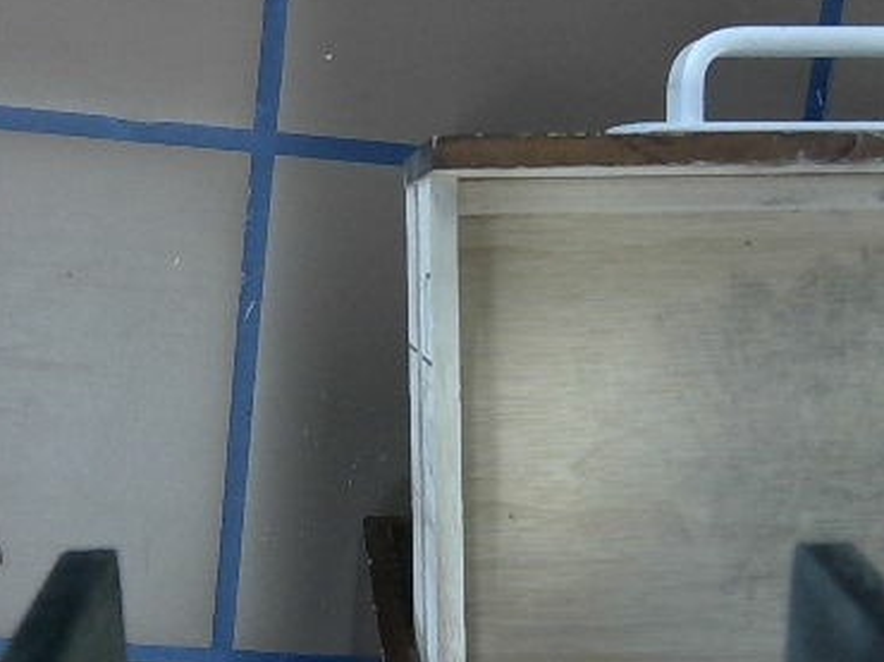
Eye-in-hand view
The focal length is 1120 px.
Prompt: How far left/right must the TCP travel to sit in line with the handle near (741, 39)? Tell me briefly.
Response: Looks like 9.6 cm right.

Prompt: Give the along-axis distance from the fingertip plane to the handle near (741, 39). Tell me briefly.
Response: Around 20.4 cm forward.

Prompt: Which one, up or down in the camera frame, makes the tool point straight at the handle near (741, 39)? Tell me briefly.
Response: Nudge it up.

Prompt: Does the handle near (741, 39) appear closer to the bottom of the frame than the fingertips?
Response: No.

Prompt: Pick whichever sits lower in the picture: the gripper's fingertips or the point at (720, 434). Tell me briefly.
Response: In the picture, the gripper's fingertips appear lower than the point at (720, 434).

